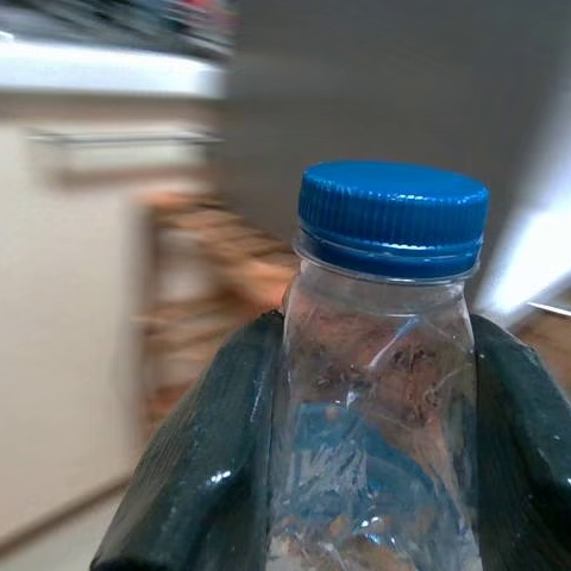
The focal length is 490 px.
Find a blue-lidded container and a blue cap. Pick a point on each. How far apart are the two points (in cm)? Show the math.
Blue-lidded container: at (356, 393), depth ≈ 8.1 cm
Blue cap: at (382, 219), depth ≈ 6.8 cm
Offset across the image ≈ 2.7 cm
Depth offset = 8.1 − 6.8 = 1.3 cm
Distance = √(offset across the image² + depth offset²) = √(2.7² + 1.3²) = 3.0 cm
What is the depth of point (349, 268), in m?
0.073
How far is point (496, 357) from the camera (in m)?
0.078
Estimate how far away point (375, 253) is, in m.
0.070
